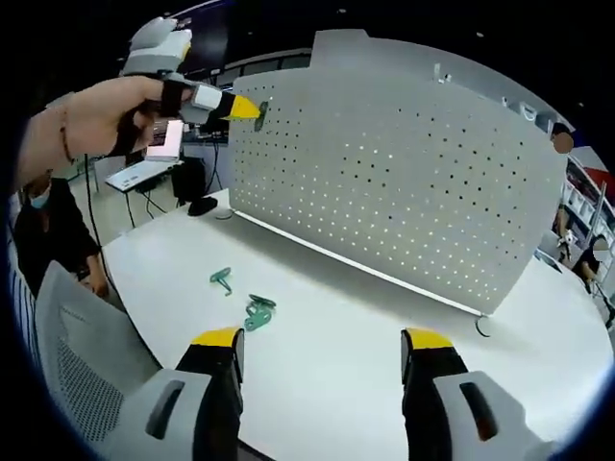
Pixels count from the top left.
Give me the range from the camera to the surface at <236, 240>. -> 435 mm.
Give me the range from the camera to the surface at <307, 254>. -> 425 mm.
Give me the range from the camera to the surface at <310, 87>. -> 297 mm.
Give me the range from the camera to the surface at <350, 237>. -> 393 mm.
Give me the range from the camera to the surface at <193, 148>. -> 2210 mm.
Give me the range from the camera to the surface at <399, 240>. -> 345 mm.
